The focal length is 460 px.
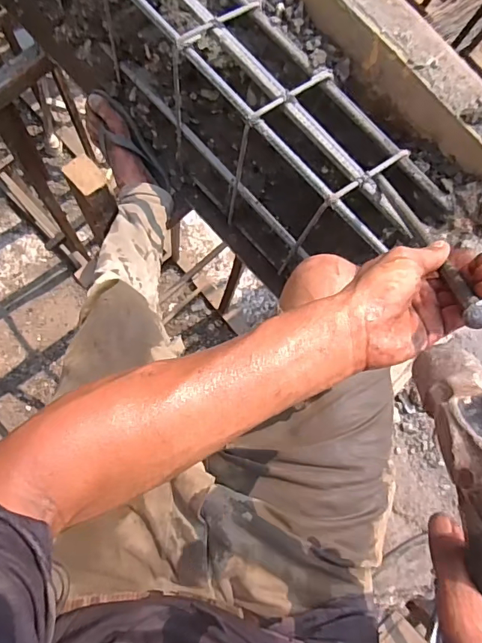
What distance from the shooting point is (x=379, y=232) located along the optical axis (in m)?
0.720

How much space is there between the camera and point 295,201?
2.859 ft

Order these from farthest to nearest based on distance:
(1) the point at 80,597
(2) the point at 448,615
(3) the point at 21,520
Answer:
1. (1) the point at 80,597
2. (2) the point at 448,615
3. (3) the point at 21,520

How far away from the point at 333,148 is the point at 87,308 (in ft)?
1.347

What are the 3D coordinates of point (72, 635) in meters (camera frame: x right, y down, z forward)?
(-0.124, 0.231, 0.321)

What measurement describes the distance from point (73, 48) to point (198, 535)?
2.909 feet

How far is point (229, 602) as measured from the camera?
0.379 m

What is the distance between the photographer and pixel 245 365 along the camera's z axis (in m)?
0.303

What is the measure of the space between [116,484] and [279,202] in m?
0.694

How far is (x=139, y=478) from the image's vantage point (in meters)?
0.285

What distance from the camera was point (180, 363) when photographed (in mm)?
301

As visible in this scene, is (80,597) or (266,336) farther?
(80,597)

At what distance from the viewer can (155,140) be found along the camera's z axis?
3.014ft

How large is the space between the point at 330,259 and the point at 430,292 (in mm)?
154

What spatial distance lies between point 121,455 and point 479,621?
0.760 feet

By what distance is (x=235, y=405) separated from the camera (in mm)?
298

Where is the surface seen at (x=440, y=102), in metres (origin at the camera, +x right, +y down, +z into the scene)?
(0.258, -0.286, 0.625)

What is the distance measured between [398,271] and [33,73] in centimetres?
101.9

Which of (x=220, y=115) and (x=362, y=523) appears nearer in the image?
(x=362, y=523)

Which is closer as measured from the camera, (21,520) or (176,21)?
(21,520)

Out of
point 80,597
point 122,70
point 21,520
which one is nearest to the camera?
point 21,520

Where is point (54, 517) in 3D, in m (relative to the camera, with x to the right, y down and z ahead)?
(-0.111, 0.116, 0.259)

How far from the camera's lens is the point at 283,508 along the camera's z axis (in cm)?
41.2
